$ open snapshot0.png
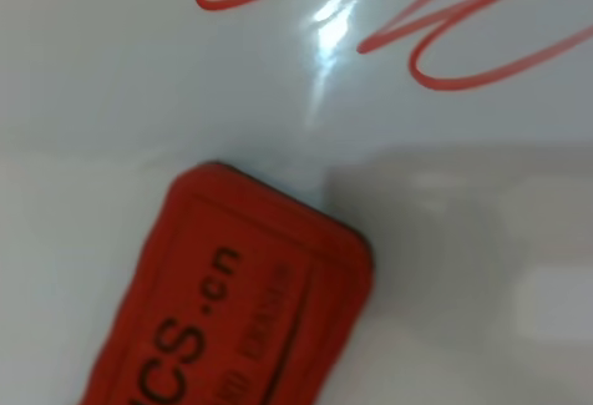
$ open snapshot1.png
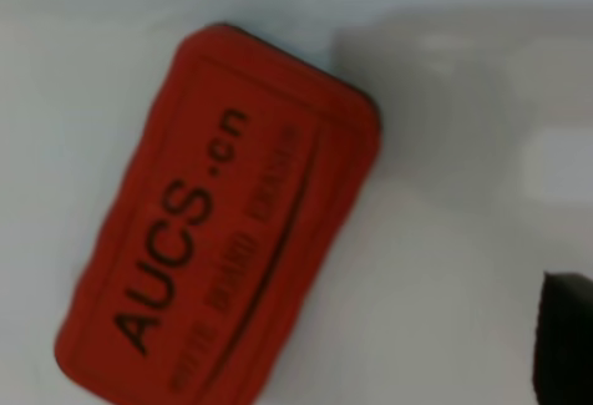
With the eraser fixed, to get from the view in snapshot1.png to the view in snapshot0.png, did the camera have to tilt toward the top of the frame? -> yes
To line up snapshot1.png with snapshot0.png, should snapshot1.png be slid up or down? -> down
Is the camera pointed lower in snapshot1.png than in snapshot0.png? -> yes
